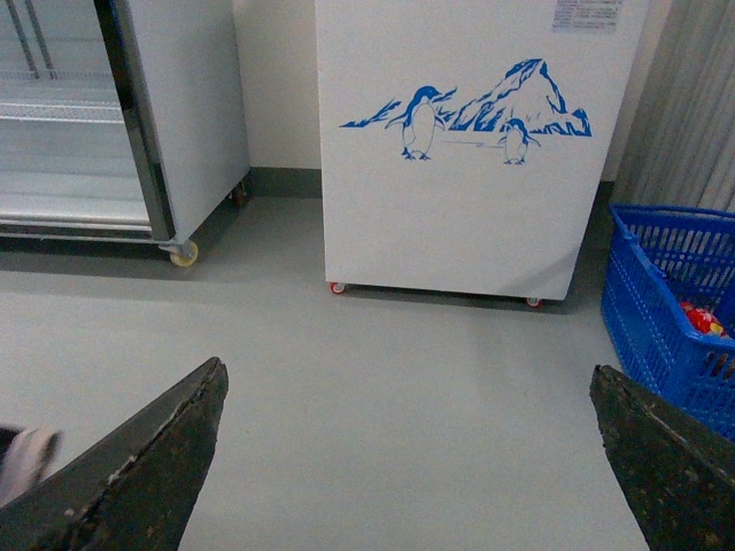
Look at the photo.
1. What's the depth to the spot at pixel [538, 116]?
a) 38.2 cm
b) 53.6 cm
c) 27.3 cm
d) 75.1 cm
d
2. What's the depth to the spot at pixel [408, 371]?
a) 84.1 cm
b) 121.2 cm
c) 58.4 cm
a
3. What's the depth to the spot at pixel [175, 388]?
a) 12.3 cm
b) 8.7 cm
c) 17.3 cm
b
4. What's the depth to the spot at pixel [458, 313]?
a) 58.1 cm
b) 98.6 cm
b
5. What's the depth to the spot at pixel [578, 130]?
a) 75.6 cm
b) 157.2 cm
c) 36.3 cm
a
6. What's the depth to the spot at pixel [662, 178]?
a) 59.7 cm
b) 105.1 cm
b
